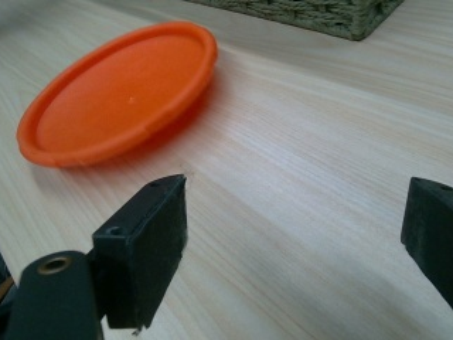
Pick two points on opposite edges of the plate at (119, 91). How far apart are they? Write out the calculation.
Real span ≈ 14.5 cm
Opposite edges: (22, 154), (215, 41)
Apparent span = √((215 - 22)² + (154 - 41)²) = 224 px
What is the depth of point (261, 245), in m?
0.143
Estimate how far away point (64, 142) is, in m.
0.210
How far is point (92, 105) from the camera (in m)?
0.234
